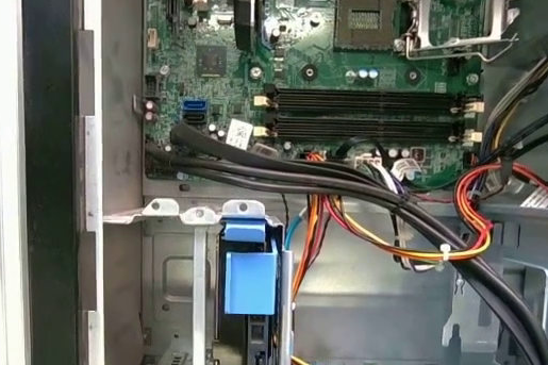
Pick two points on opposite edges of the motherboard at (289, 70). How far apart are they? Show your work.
True span ~ 24.0 cm
Edge pixels: (145, 64), (479, 78)
Span in pixels = sqrt((479 - 145)**2 + (78 - 64)**2) = 334 px
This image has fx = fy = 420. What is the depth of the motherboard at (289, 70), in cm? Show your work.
Depth = focal length * true span / span in pixels = 420 * 24.0 / 334 = 30.2 cm
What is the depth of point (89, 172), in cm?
16.2
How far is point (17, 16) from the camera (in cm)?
31.7
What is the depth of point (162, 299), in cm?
33.3
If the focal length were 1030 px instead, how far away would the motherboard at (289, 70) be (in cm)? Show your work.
Depth = focal length * true span / span in pixels = 1030 * 24.0 / 334 = 74.0 cm
